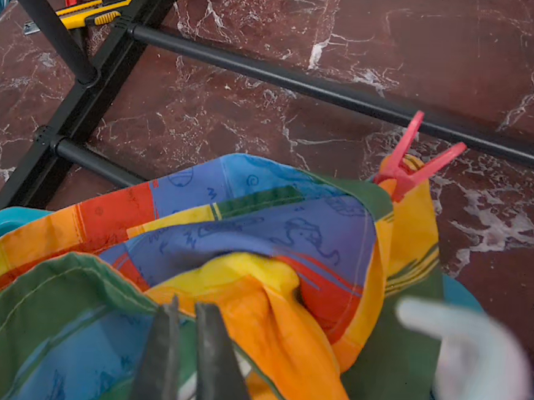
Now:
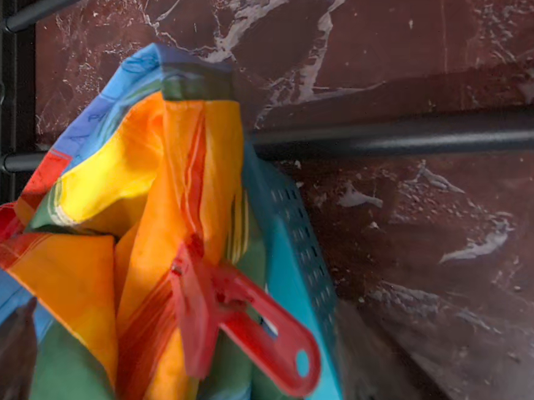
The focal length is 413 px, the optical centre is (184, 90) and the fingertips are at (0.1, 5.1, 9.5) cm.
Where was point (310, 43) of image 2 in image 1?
[444, 261]
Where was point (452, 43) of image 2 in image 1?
out of view
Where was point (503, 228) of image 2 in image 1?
out of view
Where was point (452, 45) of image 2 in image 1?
out of view
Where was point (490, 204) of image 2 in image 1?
out of view
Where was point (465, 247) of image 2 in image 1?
out of view
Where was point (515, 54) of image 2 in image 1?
out of view
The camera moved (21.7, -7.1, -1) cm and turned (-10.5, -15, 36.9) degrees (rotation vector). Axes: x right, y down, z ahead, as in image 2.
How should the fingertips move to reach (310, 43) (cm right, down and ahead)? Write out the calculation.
In image 1: (444, 261)
Lens distortion: small
With the camera's turn undone = (444, 261) rotated by (10.5, 15, -36.9) degrees = (659, -55)
Shift in x = 659 − 310 = 349 px
Pixels from centre = 659 − 184 = 475 px
Depth = (focal length × move right − pixels from centre × move ahead) / shift = (413 × 21.7 − 475 × (-1)) / 349 = (8962.1 − (-475)) / 349 = 9437.1 / 349 = 27.0 cm
Right of the camera ≈ 8.3 cm
Down from the camera ≈ -2.8 cm
From the fingertips = (right, down, depth) − fingertips = (8.3, -2.8, 27.0) − (0.1, 5.1, 9.5) = (8.2, -7.9, 17.5) cm
Is that point where the fingertips would close? no
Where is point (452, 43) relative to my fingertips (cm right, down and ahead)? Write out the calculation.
In image 1: out of view, so can't triangulate
Depth by eye ≈ 22.2 cm
Right of the camera = (x − centre x) × depth / focal length = (452 − 184) × 22.2 / 413 = 14.4 cm
Down from the camera = (y − centre y) × depth / focal length = (43 − 90) × 22.2 / 413 = -2.5 cm
From the fingertips = (right, down, depth) − fingertips = (14.4, -2.5, 22.2) − (0.1, 5.1, 9.5) = (14.3, -7.6, 12.7) cm
Is that point where the fingertips would close? no
